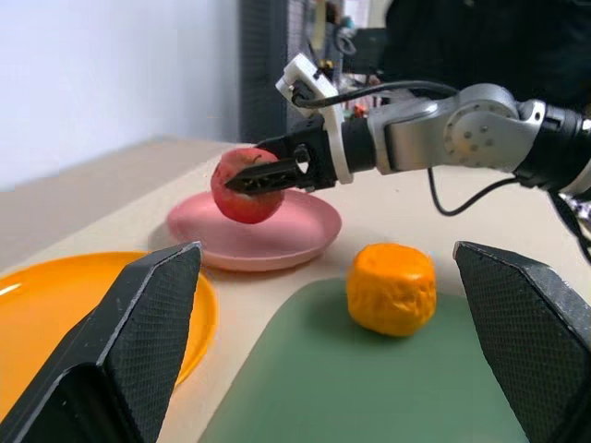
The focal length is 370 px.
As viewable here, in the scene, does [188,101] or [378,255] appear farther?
[188,101]

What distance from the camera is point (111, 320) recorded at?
6.1 cm

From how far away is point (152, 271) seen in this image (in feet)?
0.237

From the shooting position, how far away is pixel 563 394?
6.1 centimetres

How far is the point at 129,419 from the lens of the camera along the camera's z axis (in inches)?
2.40

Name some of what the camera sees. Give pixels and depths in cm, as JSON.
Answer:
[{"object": "pink plate", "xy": [255, 241], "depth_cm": 38.5}]

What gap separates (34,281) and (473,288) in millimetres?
336

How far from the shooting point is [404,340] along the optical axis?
268 millimetres

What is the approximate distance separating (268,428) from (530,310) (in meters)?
0.177

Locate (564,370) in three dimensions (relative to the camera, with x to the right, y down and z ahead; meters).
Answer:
(0.046, 0.025, 0.061)

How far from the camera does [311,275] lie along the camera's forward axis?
0.341 m

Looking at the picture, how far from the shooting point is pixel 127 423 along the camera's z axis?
0.199 ft

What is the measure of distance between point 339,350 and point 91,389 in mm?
221

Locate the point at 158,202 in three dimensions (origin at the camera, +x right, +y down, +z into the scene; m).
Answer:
(-0.187, -0.028, 0.495)

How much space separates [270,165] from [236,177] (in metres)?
0.033

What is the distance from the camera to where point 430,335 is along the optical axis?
0.274 metres

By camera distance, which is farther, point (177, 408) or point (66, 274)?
point (66, 274)

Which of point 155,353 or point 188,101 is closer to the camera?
point 155,353
